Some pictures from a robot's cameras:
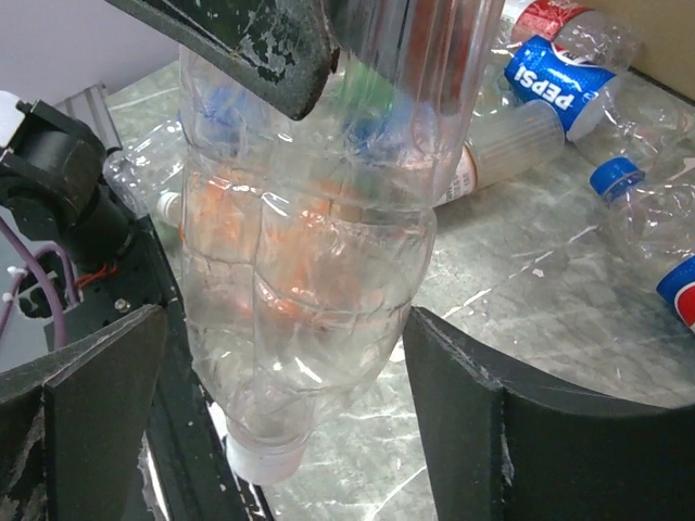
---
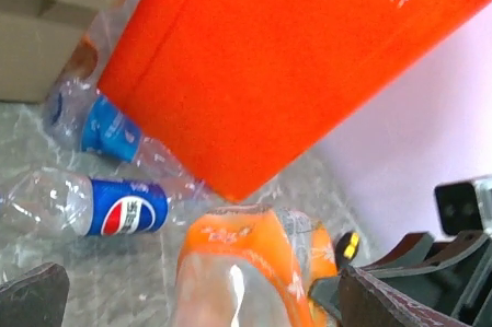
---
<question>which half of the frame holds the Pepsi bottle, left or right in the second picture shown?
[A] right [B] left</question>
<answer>B</answer>
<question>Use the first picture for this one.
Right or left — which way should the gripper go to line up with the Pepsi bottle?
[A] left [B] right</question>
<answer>B</answer>
